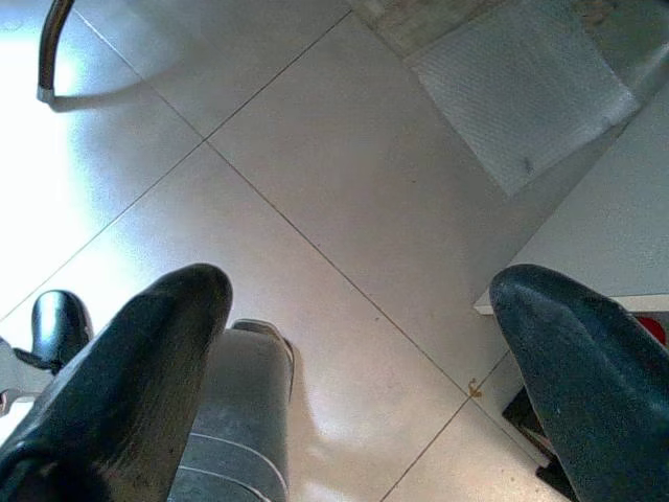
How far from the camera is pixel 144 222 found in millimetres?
631

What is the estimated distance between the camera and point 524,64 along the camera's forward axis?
28.50 inches

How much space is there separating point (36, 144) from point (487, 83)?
2.385 ft

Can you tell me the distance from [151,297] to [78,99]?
72.2 cm

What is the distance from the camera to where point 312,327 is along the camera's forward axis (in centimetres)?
63.8

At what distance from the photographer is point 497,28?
28.72 inches

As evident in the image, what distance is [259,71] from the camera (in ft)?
2.24

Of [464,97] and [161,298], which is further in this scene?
[464,97]

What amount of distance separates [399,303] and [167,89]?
496mm

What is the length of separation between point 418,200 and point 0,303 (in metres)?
0.63

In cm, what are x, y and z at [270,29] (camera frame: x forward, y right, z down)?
(69.4, -10.6, -36.0)

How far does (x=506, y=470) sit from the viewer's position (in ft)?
2.13

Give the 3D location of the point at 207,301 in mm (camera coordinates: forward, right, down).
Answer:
(85, -26, 11)

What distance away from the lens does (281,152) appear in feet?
2.19

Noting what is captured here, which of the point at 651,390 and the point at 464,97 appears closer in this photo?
the point at 651,390

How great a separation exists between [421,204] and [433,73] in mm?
227

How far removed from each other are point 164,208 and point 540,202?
60.0 centimetres

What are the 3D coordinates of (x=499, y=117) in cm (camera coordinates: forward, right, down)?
(70.7, 27.7, -21.9)

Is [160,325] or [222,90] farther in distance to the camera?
[222,90]

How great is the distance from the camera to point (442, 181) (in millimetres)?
686

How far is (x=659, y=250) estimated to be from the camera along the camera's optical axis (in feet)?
1.28
